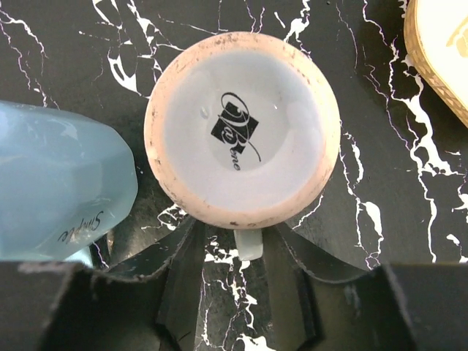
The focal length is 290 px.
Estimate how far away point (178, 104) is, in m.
0.10
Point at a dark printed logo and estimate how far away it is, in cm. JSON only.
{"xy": [235, 127], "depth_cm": 11.2}
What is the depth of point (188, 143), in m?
0.11
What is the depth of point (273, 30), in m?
0.18
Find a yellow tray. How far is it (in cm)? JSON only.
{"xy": [436, 25], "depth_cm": 18.8}
